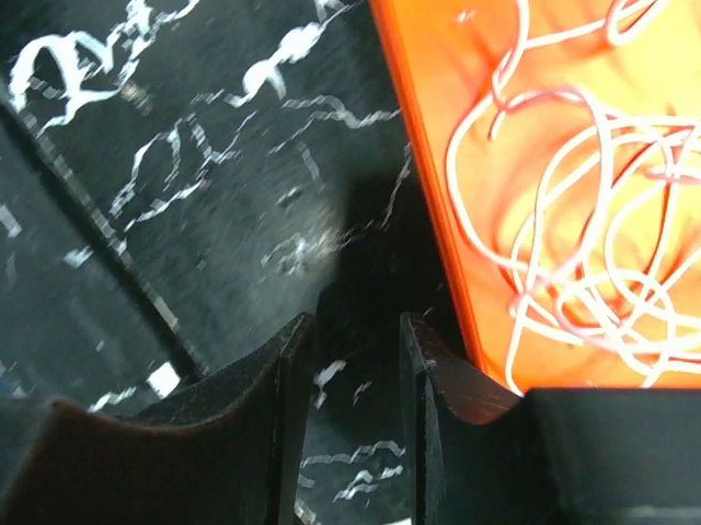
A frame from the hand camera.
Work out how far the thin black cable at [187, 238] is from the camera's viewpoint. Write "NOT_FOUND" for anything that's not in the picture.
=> NOT_FOUND
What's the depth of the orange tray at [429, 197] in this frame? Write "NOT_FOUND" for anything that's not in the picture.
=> 14.9 cm.
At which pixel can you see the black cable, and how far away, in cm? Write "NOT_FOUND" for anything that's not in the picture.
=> NOT_FOUND
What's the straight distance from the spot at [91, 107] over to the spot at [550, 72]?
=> 14.7 cm.
